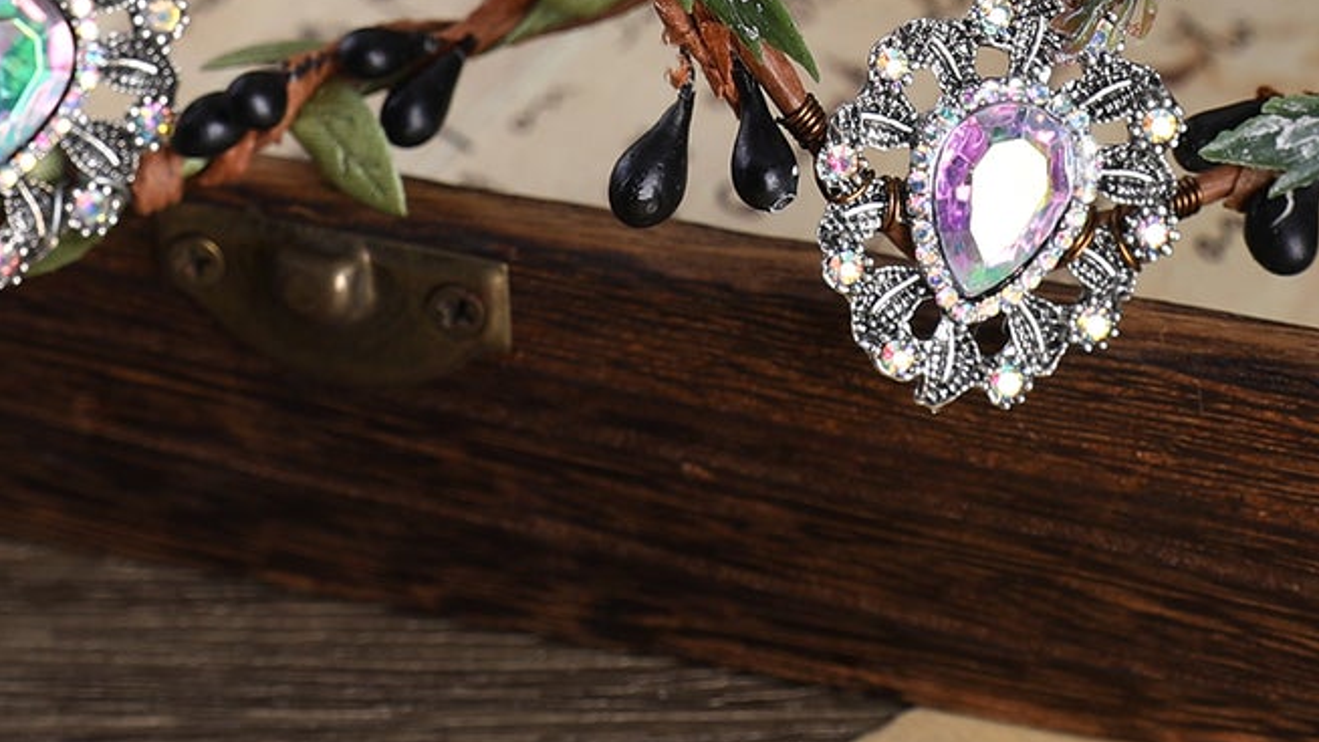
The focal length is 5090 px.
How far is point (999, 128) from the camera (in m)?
0.348
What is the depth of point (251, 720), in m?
0.402
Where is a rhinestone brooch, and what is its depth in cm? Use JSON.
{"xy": [993, 196], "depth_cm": 34.9}
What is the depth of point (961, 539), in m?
0.386
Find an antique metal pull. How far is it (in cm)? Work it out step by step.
Pixel: (335, 293)
Endpoints: (160, 249), (513, 339)
Span in pixels = √((513 - 160)² + (339 - 249)²) = 364 px
Actual span ≈ 2.7 cm
Depth = focal length · actual span / span in pixels = 5090 · 2.7 / 364 = 37.8 cm
